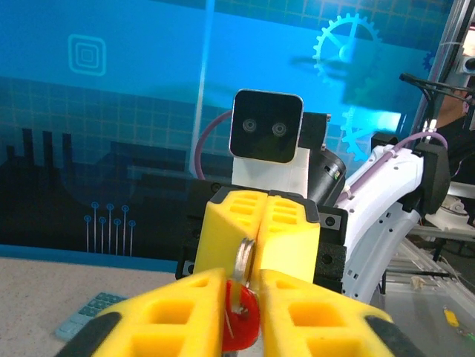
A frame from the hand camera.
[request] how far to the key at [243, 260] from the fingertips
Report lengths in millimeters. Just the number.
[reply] 8
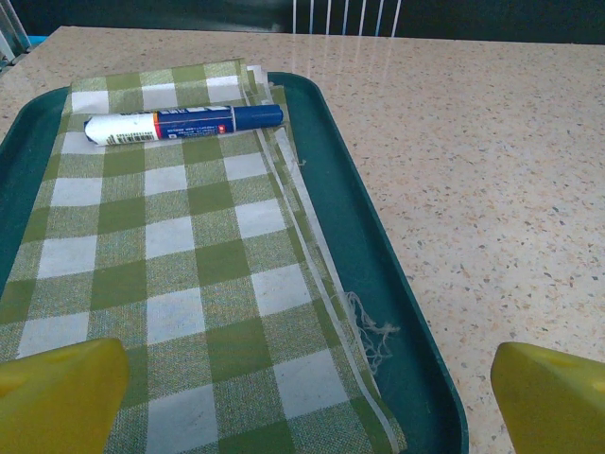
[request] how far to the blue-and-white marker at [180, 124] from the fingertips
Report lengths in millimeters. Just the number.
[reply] 201
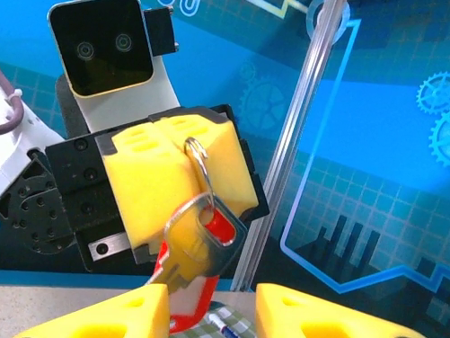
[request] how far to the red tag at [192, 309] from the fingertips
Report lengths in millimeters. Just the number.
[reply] 37
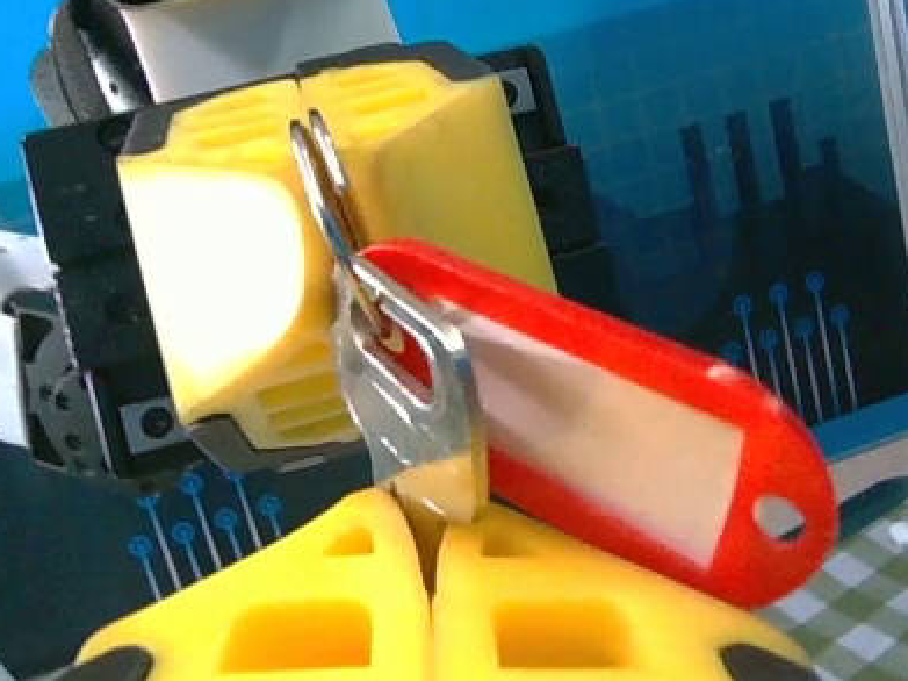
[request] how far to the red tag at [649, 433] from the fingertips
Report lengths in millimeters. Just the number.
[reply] 32
